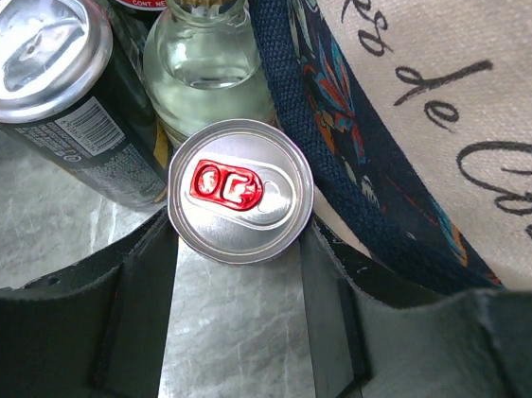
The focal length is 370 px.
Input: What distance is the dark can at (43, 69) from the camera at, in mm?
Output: 120 millimeters.
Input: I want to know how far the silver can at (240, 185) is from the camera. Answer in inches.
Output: Around 5.1 inches.
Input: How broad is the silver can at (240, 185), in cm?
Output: About 5.0 centimeters.
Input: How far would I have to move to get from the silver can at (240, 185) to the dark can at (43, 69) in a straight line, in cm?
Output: I'd say 7.5 centimeters.
